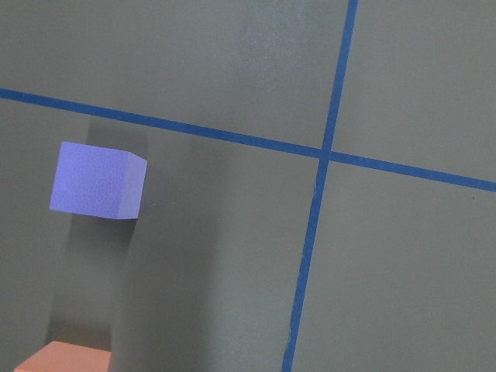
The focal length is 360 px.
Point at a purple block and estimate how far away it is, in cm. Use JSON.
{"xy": [98, 181], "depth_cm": 31.4}
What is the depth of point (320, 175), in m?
0.379
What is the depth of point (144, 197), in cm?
37.4
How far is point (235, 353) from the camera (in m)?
0.367
